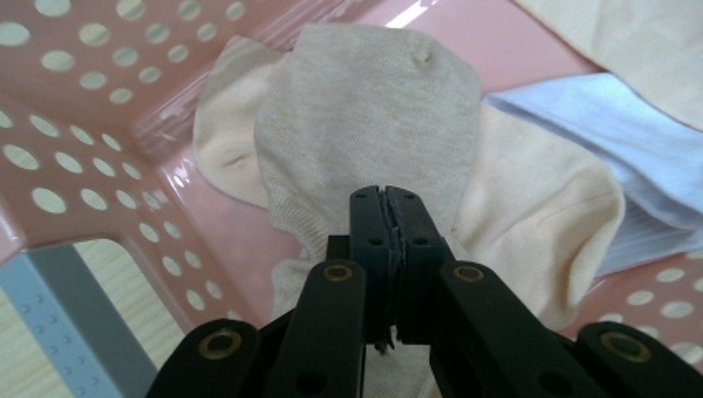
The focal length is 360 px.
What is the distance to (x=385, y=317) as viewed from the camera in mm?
83

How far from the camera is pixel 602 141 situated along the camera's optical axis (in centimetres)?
13.7

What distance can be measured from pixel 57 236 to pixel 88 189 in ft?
0.087

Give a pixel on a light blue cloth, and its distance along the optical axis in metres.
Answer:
(615, 135), 0.142 metres

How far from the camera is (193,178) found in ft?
0.552

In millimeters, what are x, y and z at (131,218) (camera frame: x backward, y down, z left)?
(-129, 7, 79)

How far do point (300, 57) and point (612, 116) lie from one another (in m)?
0.135

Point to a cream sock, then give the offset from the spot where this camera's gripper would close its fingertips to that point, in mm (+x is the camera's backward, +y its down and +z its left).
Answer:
(538, 224), offset (-32, 3, -66)

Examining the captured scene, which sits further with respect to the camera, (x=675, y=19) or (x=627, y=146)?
(x=675, y=19)

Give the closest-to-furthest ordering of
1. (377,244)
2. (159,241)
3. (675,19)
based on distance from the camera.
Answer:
(377,244)
(159,241)
(675,19)

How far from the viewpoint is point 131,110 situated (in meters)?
0.159

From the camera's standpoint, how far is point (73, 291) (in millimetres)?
91

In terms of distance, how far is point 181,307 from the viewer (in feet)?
0.397

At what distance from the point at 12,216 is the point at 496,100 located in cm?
16.6

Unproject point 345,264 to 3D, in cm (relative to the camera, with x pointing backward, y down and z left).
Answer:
(-7.6, 1.4, 0.1)

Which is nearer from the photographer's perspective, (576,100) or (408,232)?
(408,232)

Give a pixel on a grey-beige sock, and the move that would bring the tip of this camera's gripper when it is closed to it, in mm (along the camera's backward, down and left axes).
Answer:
[365, 108], offset (-31, -44, 4)

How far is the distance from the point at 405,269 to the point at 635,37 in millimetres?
168

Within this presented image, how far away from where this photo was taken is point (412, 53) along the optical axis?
0.144 metres

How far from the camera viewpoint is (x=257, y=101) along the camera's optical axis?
0.161 m
